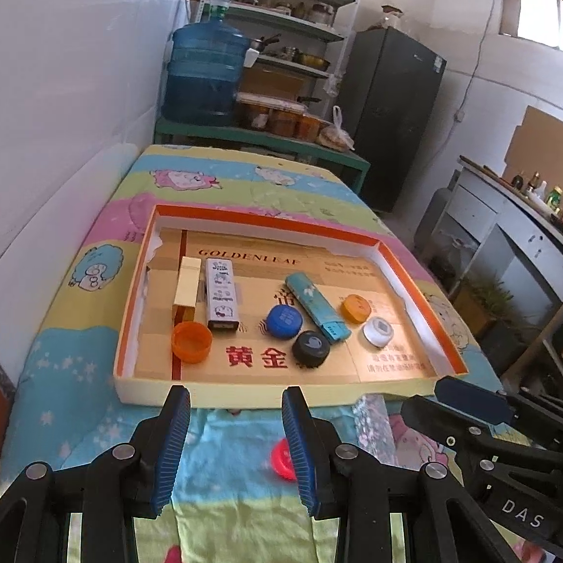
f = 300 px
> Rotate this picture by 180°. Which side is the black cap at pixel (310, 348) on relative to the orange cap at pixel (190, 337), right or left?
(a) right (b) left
b
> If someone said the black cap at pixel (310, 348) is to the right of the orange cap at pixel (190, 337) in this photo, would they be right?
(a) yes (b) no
a
